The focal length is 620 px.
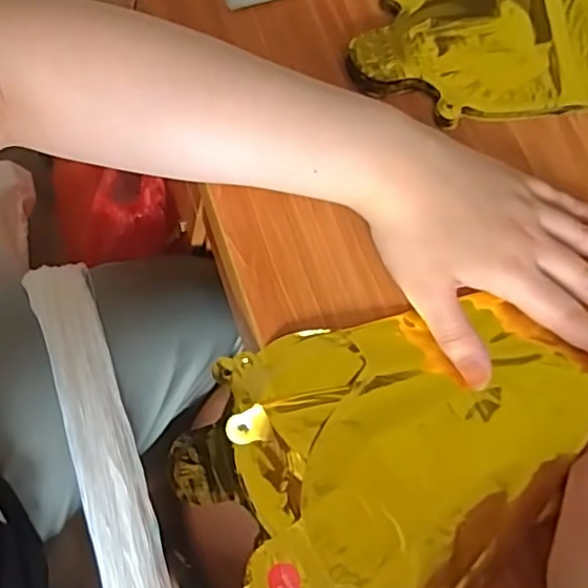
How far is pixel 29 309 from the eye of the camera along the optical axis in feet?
1.67

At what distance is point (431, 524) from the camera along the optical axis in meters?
0.33

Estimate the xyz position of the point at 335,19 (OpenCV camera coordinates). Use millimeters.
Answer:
(24, -188, 430)

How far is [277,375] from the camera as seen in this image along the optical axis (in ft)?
1.09

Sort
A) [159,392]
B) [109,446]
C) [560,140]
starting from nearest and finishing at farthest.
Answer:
[560,140]
[109,446]
[159,392]

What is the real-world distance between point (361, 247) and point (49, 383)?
28.9 cm

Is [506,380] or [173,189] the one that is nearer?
[506,380]

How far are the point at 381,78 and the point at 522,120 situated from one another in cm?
9.2

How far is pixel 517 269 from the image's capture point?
1.174 feet

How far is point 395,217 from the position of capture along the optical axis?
1.117ft

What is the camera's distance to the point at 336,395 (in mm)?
336

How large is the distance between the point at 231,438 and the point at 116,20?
229mm

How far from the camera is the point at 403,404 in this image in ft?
1.13

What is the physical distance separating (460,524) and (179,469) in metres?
0.14

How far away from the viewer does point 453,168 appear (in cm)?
34.8

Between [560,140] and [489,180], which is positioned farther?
[560,140]

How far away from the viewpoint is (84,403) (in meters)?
0.48

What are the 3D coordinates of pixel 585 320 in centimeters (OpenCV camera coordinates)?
(15.0, 1.3, 37.0)

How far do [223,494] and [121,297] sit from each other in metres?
0.28

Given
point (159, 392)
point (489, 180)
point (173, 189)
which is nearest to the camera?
point (489, 180)

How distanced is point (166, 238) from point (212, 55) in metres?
0.35

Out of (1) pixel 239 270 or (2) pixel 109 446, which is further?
(2) pixel 109 446

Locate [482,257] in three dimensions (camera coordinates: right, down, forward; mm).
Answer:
(93, -20, 349)
